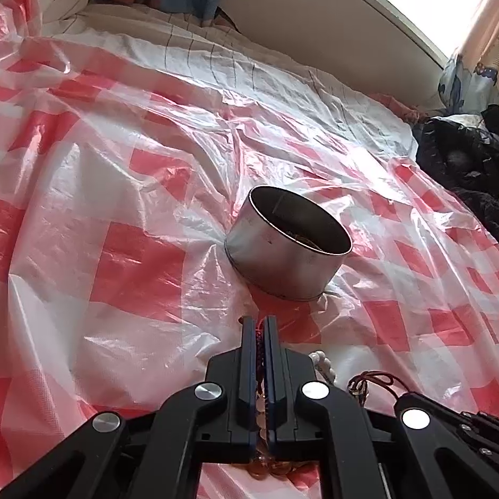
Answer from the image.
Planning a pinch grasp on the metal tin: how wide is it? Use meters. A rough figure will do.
0.09m.
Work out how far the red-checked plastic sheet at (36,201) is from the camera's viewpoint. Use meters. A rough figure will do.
0.16m.
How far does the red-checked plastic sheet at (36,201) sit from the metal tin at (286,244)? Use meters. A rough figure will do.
0.17m.
